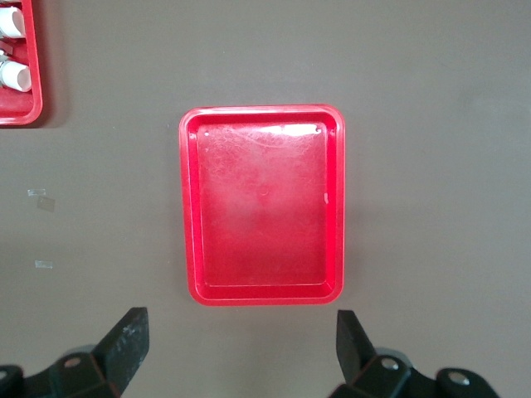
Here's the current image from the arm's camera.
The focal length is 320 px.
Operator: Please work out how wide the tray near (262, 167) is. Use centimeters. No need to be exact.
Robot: 26 centimeters
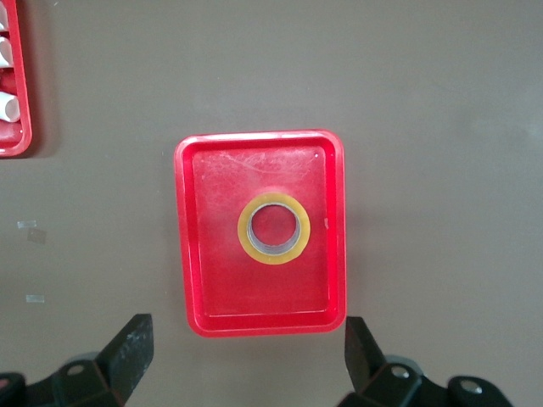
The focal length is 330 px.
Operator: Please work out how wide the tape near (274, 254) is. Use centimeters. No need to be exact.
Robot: 11 centimeters
